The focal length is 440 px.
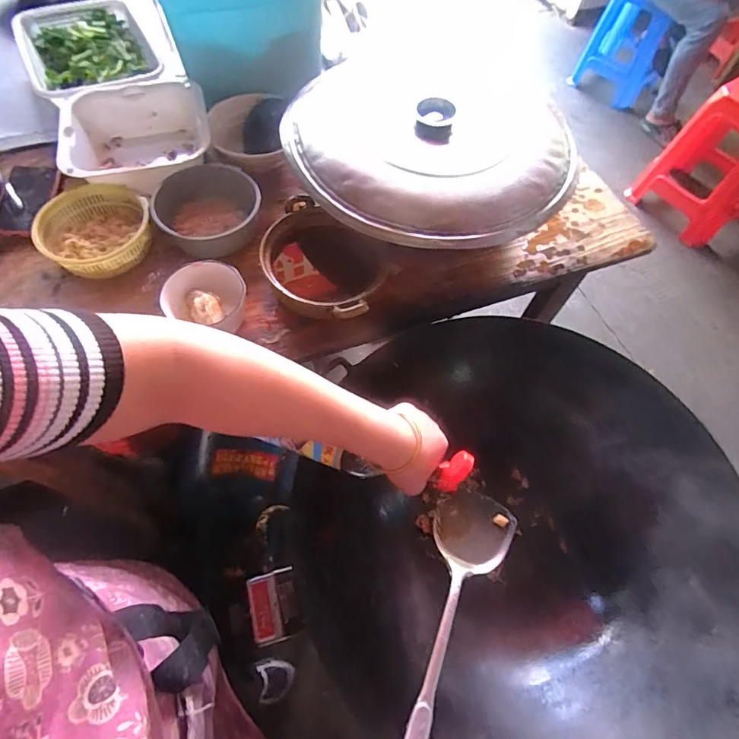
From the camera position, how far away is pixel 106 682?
0.23 m

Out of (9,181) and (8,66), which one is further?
(8,66)

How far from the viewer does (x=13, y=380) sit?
0.22m

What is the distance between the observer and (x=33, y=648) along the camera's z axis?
215 mm

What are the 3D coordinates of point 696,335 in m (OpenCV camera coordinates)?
(1.299, -0.135, 1.752)

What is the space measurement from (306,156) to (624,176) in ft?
6.50

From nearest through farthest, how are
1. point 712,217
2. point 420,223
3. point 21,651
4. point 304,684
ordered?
point 21,651 < point 420,223 < point 304,684 < point 712,217

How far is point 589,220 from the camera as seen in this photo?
0.79m

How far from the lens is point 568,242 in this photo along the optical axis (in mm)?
753

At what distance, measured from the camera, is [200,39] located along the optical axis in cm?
77.0

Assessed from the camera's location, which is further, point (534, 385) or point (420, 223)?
point (534, 385)

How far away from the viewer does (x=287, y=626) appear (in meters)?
0.67

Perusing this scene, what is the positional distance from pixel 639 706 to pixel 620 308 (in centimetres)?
157.7

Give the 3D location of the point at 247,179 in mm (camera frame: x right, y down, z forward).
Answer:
(-197, -306, 711)

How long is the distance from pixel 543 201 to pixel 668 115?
2276mm

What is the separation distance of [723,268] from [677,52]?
1.04 meters

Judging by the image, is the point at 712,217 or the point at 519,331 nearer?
the point at 519,331

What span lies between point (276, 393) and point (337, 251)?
42.1cm

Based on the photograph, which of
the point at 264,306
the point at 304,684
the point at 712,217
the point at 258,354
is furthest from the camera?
the point at 712,217

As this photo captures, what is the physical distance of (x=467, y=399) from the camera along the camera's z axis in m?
0.70

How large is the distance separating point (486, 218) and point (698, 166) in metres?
1.97

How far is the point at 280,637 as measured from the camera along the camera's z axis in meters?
0.66

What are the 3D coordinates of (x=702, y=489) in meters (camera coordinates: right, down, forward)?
(0.391, 0.141, 0.518)
